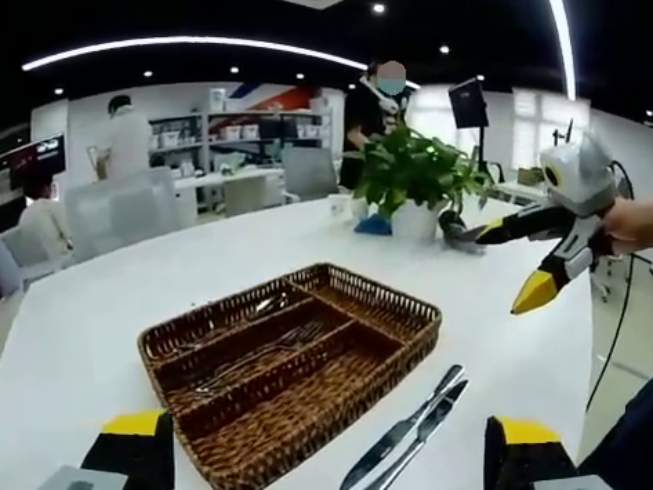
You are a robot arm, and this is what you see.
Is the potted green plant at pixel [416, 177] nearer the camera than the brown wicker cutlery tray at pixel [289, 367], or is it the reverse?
brown wicker cutlery tray
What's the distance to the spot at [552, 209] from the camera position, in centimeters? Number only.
26.9
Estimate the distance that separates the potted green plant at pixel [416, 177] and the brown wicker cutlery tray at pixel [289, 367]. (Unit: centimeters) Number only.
55.1
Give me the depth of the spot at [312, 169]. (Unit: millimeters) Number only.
2236
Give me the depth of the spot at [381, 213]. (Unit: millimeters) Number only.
777
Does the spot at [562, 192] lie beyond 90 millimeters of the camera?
Yep.
